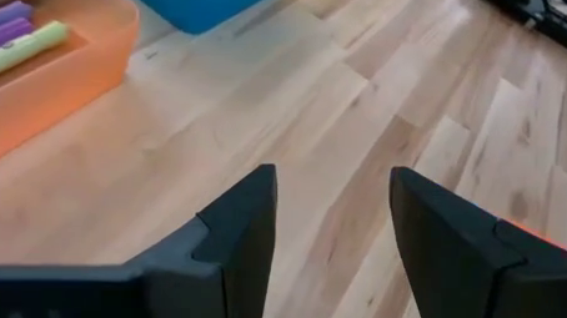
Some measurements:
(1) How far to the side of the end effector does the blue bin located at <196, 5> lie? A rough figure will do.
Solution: 0.11 meters to the left
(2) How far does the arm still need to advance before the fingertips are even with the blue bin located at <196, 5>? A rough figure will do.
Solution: 0.29 meters
